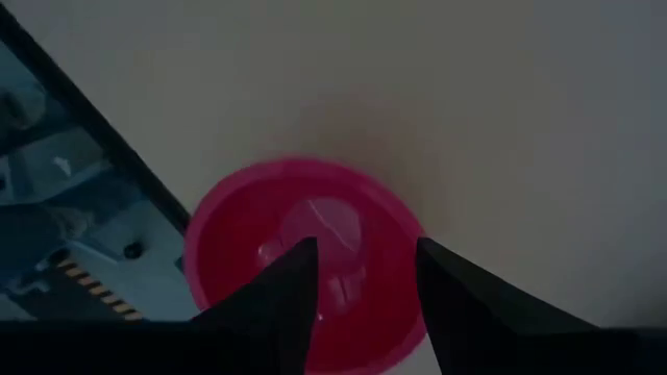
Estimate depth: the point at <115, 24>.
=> approx. 19 centimetres
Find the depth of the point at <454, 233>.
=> approx. 19 centimetres
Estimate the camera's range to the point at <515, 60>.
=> approx. 15 centimetres
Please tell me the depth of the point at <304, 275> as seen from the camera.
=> approx. 8 centimetres
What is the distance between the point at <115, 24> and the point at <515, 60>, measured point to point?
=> approx. 21 centimetres
